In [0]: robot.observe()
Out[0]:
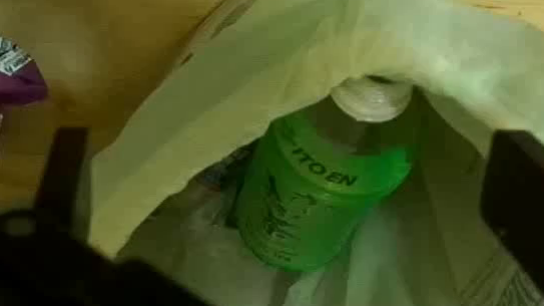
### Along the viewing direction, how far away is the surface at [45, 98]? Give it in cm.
From the lens, the surface at [45, 98] is about 44.5 cm away.

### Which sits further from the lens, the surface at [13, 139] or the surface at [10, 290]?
When the surface at [10, 290] and the surface at [13, 139] are compared by camera distance, the farther is the surface at [13, 139].

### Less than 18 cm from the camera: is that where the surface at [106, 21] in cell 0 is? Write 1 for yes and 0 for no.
0

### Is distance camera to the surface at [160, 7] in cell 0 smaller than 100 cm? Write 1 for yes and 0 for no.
1

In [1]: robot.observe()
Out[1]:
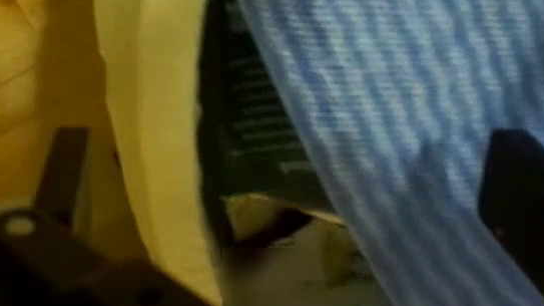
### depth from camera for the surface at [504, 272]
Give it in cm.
Seen from the camera, the surface at [504, 272] lies at a depth of 19.8 cm.

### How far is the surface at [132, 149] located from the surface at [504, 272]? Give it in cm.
The estimated distance from the surface at [504, 272] to the surface at [132, 149] is 9.9 cm.

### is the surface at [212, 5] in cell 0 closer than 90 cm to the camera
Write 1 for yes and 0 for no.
1

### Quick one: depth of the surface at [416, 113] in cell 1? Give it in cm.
From the look of it, the surface at [416, 113] in cell 1 is 19.4 cm from the camera.

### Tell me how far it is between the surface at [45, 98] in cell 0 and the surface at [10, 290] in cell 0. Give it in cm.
Going straight from the surface at [45, 98] in cell 0 to the surface at [10, 290] in cell 0 covers 35.7 cm.

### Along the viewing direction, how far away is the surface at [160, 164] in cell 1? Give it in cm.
Relative to the camera, the surface at [160, 164] in cell 1 sits at a depth of 19.6 cm.

